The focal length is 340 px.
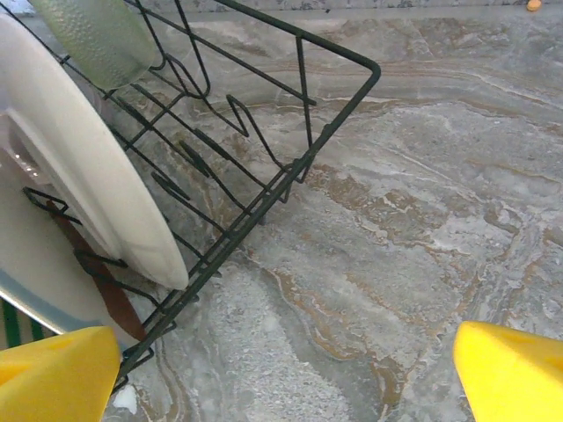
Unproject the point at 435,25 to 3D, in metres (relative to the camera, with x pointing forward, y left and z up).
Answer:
(0.345, -0.154, 0.189)

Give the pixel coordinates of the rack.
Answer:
(265,189)

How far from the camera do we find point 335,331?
0.830ft

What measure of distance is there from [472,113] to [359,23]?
16.1cm

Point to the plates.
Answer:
[87, 185]

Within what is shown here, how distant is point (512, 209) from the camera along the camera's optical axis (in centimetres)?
25.9

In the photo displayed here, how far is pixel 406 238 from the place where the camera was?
0.879 ft

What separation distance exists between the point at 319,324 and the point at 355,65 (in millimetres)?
254

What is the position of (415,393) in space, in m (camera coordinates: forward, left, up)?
(0.227, -0.089, -0.121)

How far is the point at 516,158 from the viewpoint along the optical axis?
27.3 cm

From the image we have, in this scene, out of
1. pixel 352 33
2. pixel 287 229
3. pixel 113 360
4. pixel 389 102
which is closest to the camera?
pixel 113 360

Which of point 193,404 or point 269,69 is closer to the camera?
point 193,404

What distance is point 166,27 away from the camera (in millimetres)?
438

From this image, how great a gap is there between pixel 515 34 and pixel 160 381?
0.438 meters

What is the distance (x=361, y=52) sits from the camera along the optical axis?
35.2 cm

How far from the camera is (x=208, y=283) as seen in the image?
0.948 ft

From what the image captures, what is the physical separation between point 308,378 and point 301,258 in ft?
0.290

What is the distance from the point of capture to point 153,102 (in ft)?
1.269

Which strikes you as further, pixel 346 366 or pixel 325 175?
pixel 325 175

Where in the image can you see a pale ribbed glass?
[98, 36]
